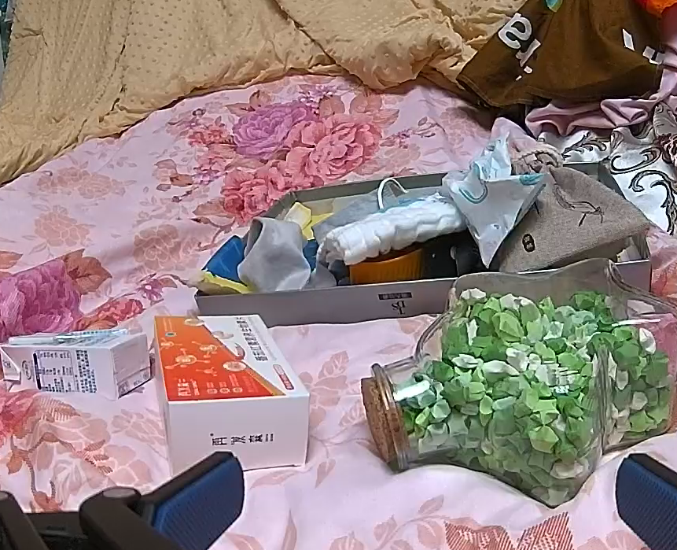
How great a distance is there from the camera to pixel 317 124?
86.3 cm

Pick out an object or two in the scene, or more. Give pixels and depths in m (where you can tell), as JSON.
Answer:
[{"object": "crumpled pale printed pouch", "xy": [494, 203], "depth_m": 0.396}, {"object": "shallow grey rectangular tray", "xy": [343, 308], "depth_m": 0.424}, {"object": "grey sock", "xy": [277, 253], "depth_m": 0.457}, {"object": "glass jar", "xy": [526, 391]}, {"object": "rolled white knitted cloth", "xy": [391, 234], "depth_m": 0.406}, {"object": "taupe drawstring bag", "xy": [574, 227], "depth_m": 0.372}]

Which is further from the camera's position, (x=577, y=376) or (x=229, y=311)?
(x=229, y=311)

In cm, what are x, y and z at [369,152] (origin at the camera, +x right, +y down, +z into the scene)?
(4.2, -17.3, 81.0)

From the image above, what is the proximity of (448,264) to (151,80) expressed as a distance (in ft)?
2.398

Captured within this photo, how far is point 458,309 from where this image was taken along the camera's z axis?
32.2 centimetres

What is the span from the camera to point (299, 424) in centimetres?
30.0

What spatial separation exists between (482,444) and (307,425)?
0.302 feet

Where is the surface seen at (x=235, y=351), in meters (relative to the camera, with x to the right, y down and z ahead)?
(-0.062, 0.045, 0.345)

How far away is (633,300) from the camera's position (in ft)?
0.897

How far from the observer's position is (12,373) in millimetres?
390

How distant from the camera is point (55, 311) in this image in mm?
487

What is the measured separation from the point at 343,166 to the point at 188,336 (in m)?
0.494

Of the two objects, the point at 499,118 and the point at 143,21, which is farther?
the point at 143,21

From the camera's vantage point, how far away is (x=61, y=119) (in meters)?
0.965

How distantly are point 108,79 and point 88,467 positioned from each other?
901 millimetres

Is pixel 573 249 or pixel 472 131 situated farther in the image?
pixel 472 131

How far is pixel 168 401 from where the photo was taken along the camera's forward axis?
27.6 cm
